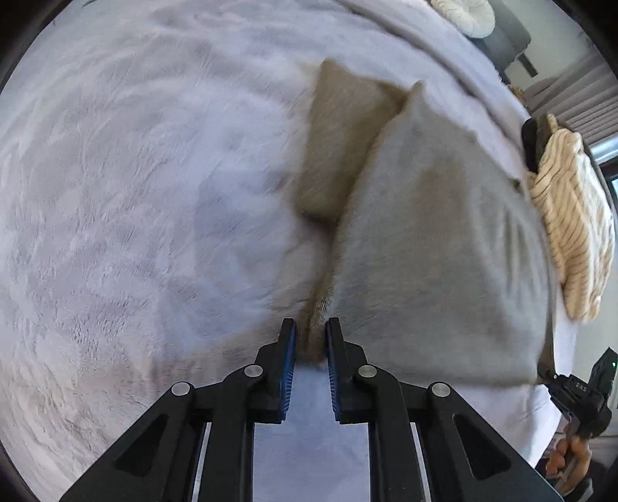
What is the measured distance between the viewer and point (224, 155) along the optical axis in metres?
0.123

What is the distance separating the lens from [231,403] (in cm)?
5.9

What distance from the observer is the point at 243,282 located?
0.117m

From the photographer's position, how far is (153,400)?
0.084 meters

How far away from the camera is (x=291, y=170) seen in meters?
0.139

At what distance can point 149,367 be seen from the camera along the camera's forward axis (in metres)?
0.088

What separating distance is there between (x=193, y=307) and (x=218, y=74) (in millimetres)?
167

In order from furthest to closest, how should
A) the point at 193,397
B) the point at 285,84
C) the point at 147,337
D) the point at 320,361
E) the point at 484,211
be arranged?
the point at 484,211
the point at 285,84
the point at 320,361
the point at 147,337
the point at 193,397

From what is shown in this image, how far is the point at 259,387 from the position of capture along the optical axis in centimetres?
7.0

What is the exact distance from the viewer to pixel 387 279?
0.462 ft

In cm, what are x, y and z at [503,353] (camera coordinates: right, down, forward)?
(19.6, 9.3, 16.9)

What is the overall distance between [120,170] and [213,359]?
0.394 feet

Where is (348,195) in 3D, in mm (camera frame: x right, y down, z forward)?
(24, -41, 141)

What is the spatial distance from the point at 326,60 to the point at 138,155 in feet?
0.631

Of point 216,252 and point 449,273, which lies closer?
point 216,252

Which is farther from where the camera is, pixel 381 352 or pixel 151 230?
pixel 381 352

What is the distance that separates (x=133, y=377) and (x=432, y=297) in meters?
0.189
